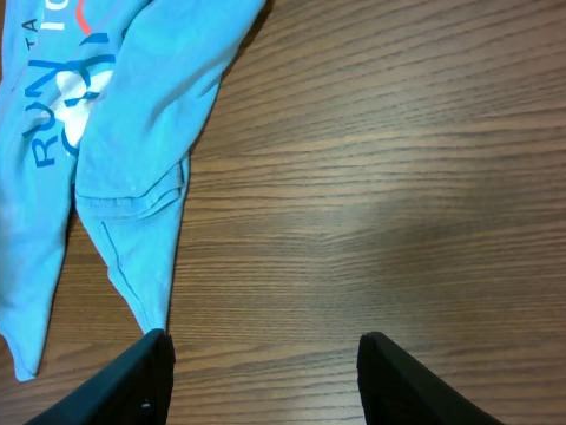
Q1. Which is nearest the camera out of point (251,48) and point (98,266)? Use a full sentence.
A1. The nearer to the camera, of point (251,48) and point (98,266), is point (251,48).

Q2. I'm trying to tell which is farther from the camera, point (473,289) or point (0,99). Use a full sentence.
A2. Between point (473,289) and point (0,99), the one lying at greater depth is point (0,99).

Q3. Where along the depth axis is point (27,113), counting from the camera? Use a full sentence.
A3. The range from the camera to point (27,113) is 33.0 cm.

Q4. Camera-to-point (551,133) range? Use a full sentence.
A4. Along the camera's viewing axis, point (551,133) is 26.3 cm out.

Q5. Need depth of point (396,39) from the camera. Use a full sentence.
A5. In camera coordinates, point (396,39) has a depth of 28.2 cm.

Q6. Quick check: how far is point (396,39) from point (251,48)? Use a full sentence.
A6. In the real scene, point (396,39) and point (251,48) are separated by 11.3 cm, point to point.

